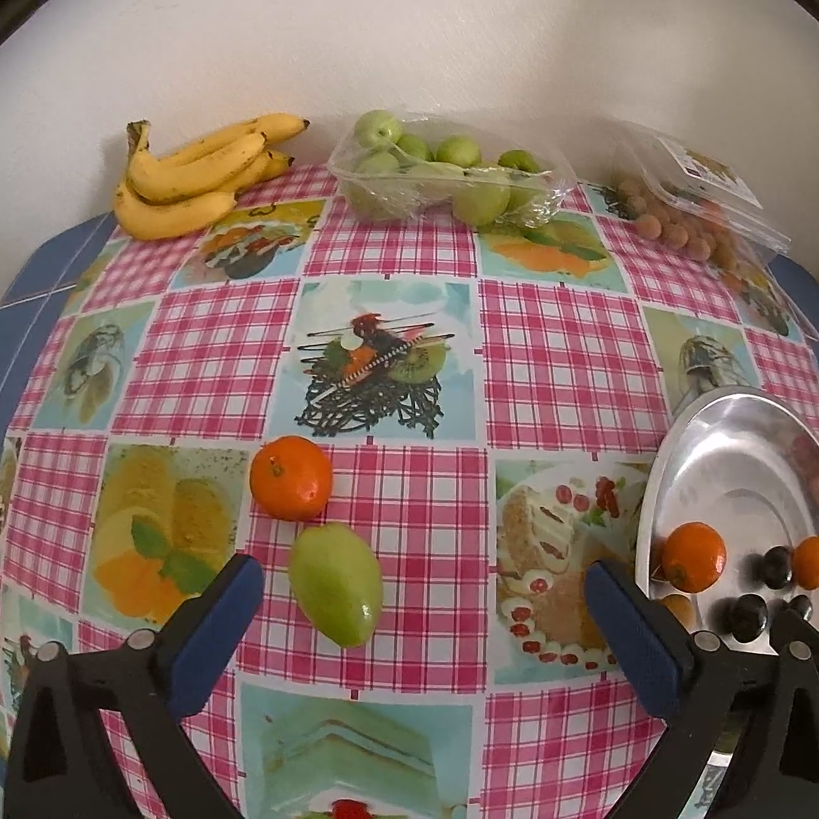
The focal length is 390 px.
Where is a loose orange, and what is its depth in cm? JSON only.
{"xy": [291, 478], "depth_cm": 15.8}
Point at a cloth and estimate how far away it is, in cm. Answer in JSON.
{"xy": [424, 584], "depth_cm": 17.1}
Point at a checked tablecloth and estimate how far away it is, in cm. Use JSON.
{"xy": [565, 352], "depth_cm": 22.2}
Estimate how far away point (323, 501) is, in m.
0.169
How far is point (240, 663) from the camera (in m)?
0.152
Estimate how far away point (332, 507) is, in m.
0.185
